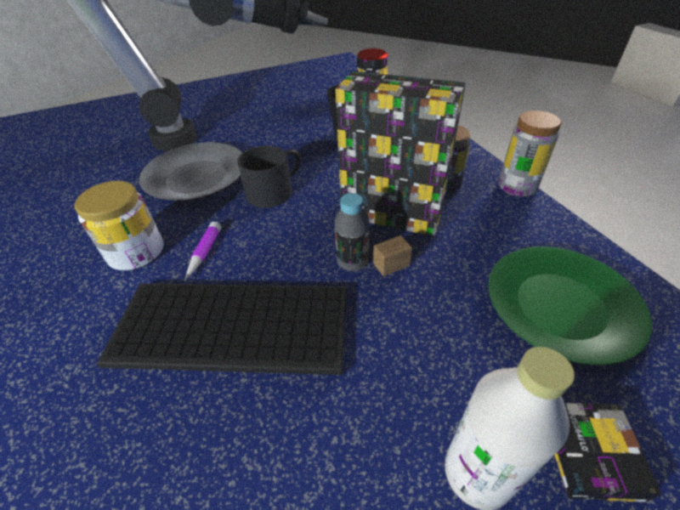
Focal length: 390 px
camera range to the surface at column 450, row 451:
37.5 centimetres
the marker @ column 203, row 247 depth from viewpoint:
61.4 centimetres
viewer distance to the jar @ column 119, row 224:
54.7 centimetres
